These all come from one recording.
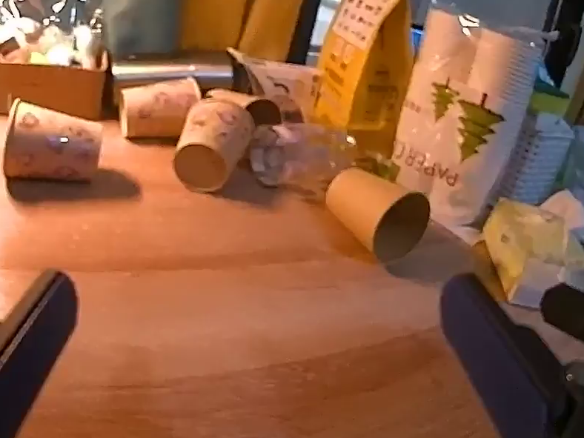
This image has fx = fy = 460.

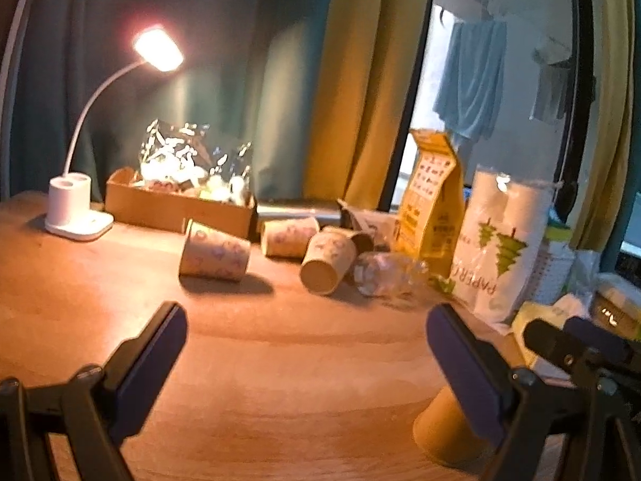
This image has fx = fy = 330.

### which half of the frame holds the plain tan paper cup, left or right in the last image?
left

